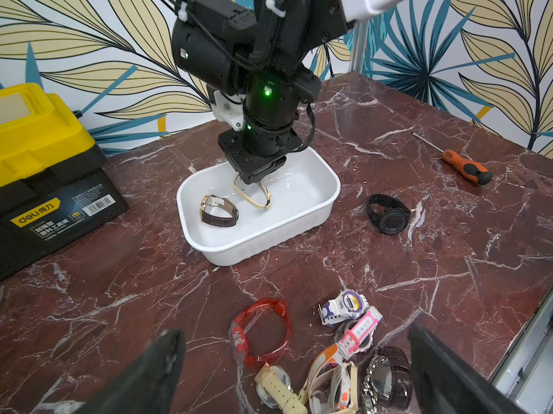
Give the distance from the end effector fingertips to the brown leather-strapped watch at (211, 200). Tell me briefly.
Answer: Something like 0.350 m.
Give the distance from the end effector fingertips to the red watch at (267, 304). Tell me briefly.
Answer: Something like 0.229 m.
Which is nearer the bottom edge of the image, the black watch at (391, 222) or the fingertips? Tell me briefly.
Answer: The fingertips are nearer the bottom of the image than the black watch at (391, 222).
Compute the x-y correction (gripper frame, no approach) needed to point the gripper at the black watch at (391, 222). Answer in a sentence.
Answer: The in-plane displacement from the gripper axis to the black watch at (391, 222) amounts to 0.154 m to the right and 0.102 m down.
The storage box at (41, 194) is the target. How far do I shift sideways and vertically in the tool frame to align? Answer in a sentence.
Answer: In the gripper frame, pointing the fingers straight at the storage box at (41, 194) calls for a shift of 0.355 m to the left and 0.045 m down.
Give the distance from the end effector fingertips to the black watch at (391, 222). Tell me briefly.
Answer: Something like 0.319 m.
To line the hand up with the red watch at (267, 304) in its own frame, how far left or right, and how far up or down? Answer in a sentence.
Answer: The alignment correction needed for the red watch at (267, 304) in the tool frame is 0.038 m to the left and 0.161 m down.
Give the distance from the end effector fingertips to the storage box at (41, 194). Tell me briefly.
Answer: Something like 0.428 m.
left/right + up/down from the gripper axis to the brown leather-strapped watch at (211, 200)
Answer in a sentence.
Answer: You'd move 0.147 m to the left and 0.088 m down.
